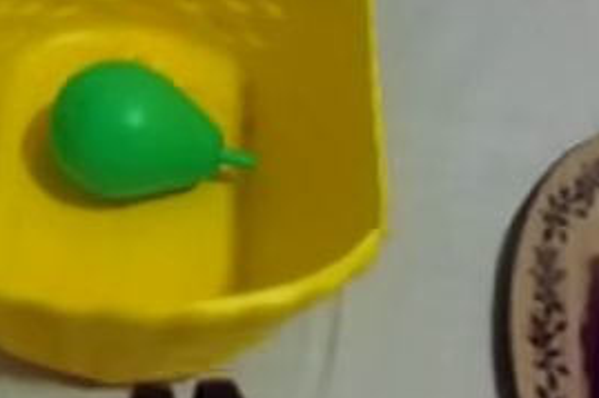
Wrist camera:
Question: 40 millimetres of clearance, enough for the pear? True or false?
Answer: False

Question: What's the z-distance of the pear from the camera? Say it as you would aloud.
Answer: Three hundred ninety-two millimetres

